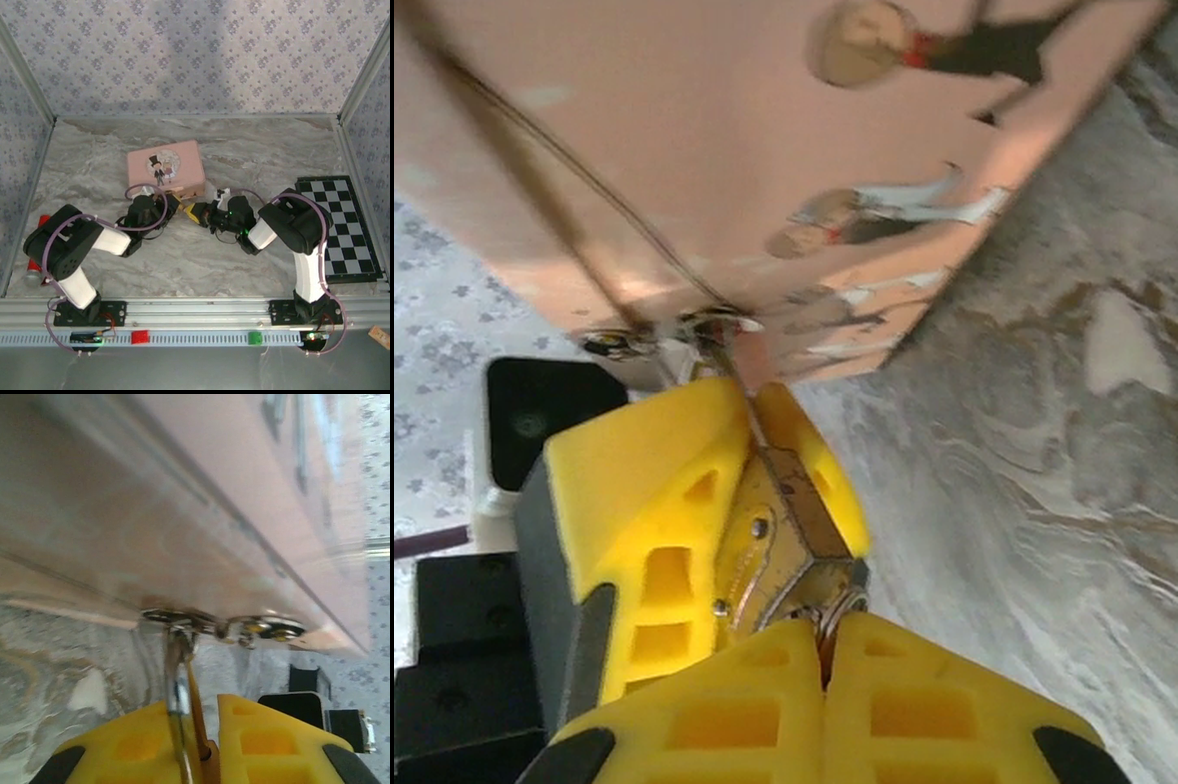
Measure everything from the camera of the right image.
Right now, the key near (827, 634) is 0.01 metres from the gripper tips.
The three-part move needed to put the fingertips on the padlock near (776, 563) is 0.01 metres left, 0.01 metres up and 0.01 metres forward.
